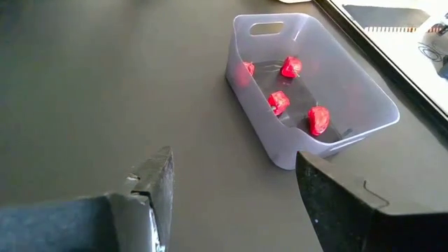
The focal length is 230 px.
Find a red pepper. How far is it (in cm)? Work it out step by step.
Location: (318, 113)
Edge pixels: (317, 107), (321, 133)
Apparent span = √((321 - 317)² + (133 - 107)²) = 26 px
True span ≈ 3.6 cm
Depth = focal length × true span / apparent span = 230 × 3.6 / 26 = 31.8 cm
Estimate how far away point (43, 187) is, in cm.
21.1
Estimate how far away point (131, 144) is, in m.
0.253
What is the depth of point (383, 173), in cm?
31.0
